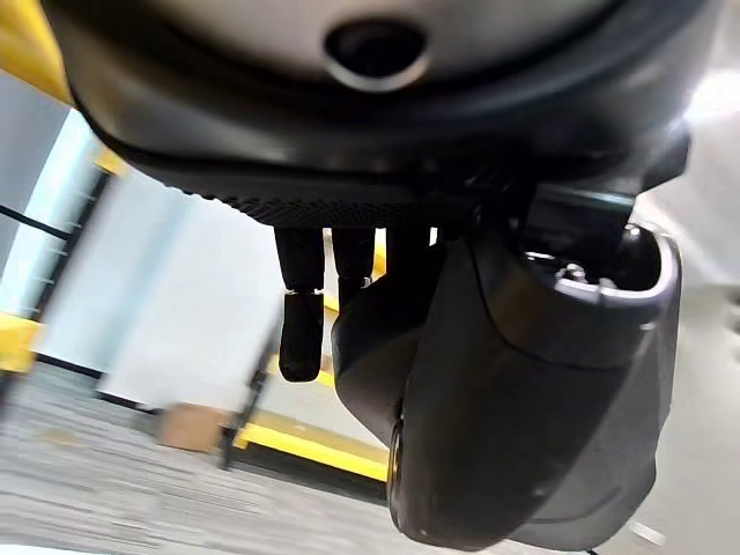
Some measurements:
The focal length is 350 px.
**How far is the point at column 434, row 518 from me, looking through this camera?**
I'd estimate 9.8 centimeters.

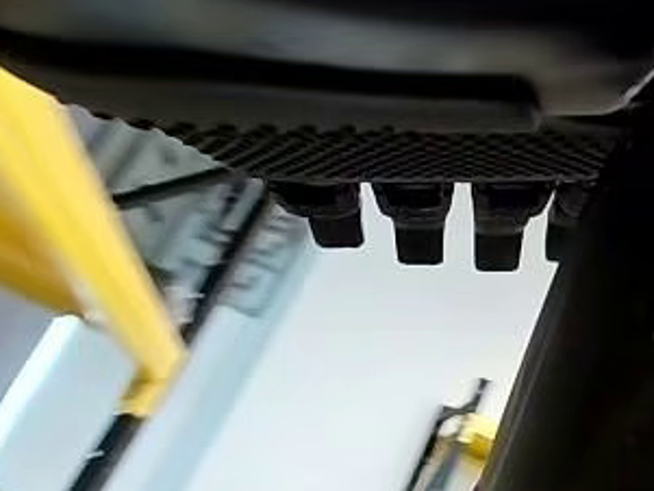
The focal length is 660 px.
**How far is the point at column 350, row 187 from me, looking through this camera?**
I'd estimate 11.2 centimeters.

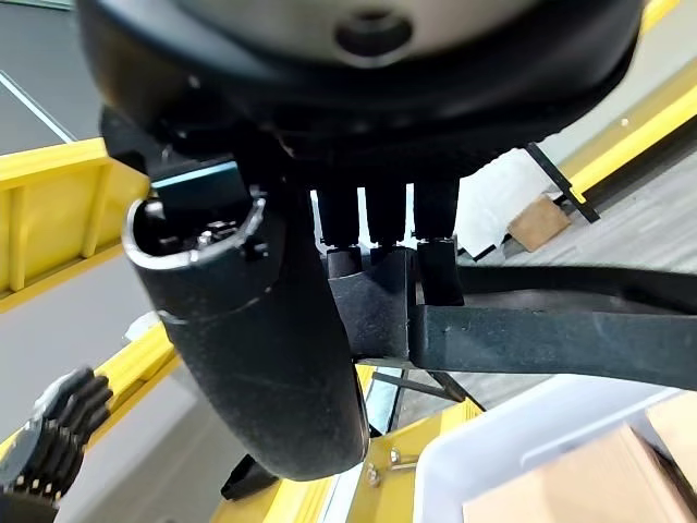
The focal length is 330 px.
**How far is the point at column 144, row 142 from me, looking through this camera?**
I'd estimate 6.1 centimeters.

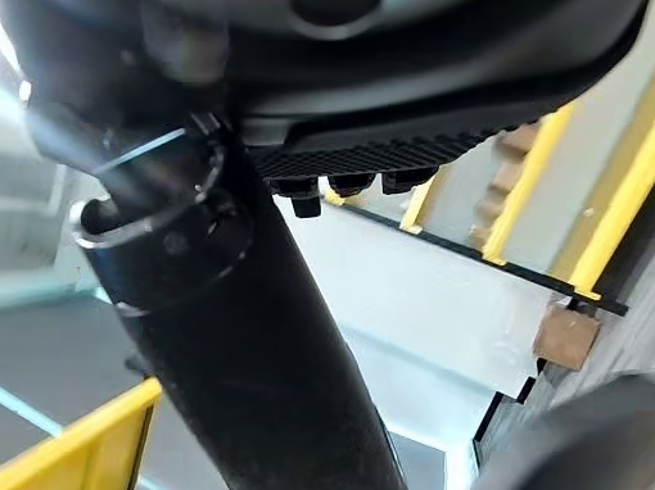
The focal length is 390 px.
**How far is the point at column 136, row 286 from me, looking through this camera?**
I'd estimate 6.0 centimeters.

